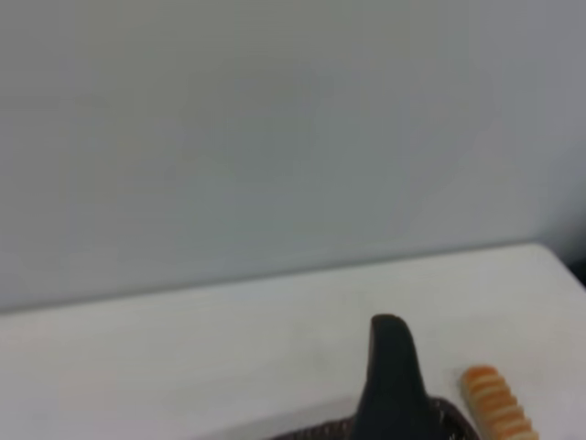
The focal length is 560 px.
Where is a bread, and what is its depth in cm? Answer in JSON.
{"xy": [497, 412], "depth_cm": 63.3}
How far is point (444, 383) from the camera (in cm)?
73.0
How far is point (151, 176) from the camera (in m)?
0.585
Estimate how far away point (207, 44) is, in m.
0.488
